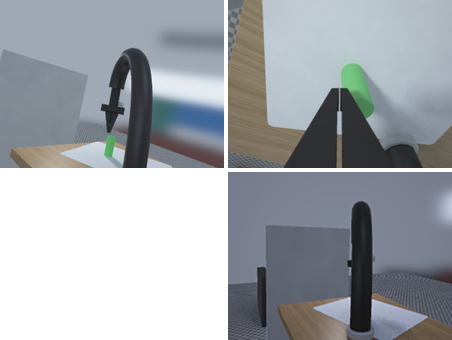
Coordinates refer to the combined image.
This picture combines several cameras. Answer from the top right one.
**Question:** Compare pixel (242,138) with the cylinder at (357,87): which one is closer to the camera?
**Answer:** Pretty sure it's the cylinder at (357,87).

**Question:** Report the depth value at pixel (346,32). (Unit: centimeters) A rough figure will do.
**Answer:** I'd say 19 centimeters.

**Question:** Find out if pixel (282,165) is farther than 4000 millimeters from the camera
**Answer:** No.

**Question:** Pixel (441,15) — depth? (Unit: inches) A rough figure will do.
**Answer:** It's 7 inches away.

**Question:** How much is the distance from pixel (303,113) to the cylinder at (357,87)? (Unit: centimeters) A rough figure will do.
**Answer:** Approximately 15 centimeters.

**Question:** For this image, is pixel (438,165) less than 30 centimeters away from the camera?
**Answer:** No.

